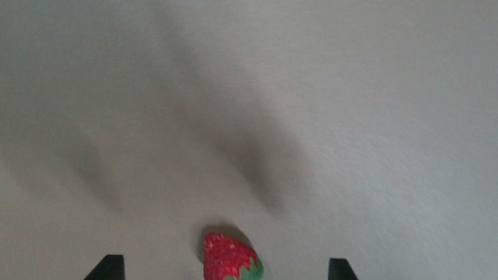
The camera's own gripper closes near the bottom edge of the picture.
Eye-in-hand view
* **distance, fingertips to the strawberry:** 23 mm.
